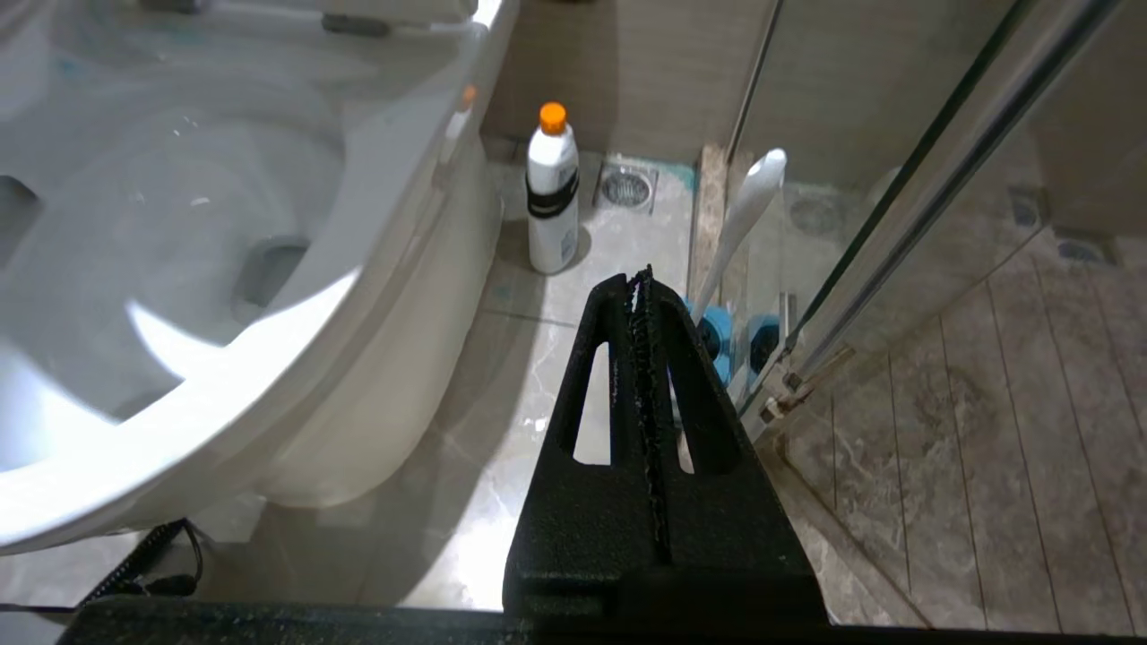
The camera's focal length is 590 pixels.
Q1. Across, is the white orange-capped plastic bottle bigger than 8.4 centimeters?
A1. No.

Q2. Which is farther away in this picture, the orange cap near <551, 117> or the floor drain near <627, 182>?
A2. The floor drain.

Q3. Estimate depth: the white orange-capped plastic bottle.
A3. 66.1 centimeters.

